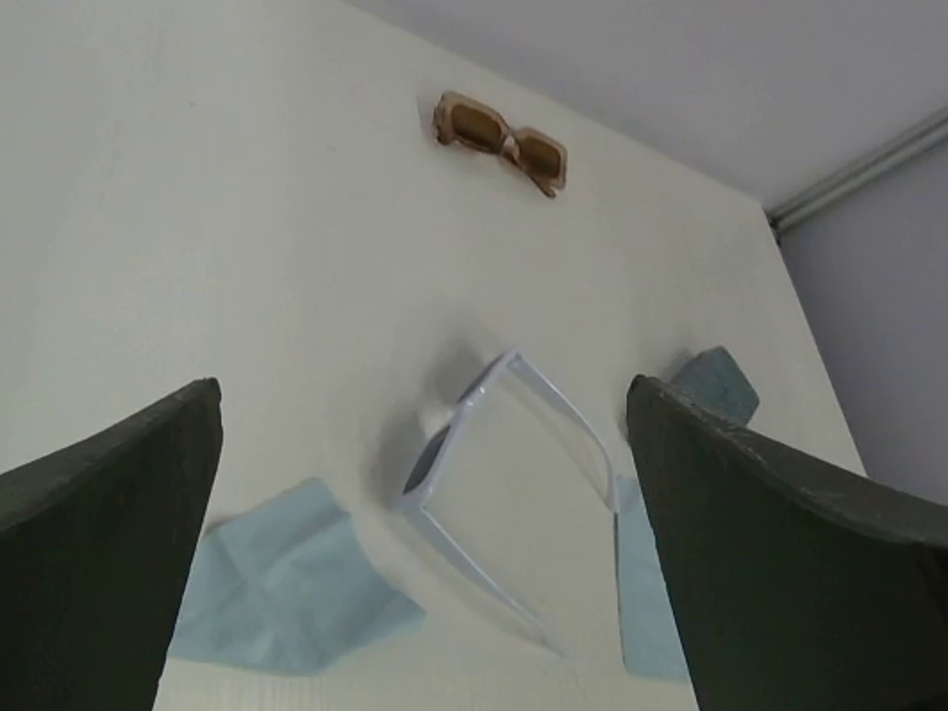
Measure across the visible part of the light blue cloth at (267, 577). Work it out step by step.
Actual size ≈ 8.5 cm
Edge pixels: (236, 516), (316, 672)
Size in the image = √((316 - 236)² + (672 - 516)²) = 175 px
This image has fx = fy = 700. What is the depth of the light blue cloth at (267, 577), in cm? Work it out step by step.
Distance from the camera = focal length · actual size / size in the image = 700 · 8.5 / 175 = 34.0 cm
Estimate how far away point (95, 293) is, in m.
0.362
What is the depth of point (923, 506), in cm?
8.1
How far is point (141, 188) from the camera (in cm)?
40.4
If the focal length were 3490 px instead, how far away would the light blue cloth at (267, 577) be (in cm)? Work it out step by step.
Distance from the camera = focal length · actual size / size in the image = 3490 · 8.5 / 175 = 169.5 cm
